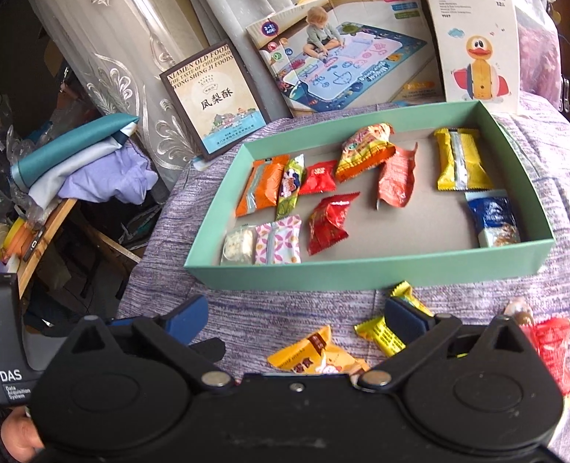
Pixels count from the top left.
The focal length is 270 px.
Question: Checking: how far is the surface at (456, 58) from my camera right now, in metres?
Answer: 0.295 metres.

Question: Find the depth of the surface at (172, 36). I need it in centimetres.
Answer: 45.6 centimetres.

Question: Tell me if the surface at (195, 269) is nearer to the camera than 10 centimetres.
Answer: No.

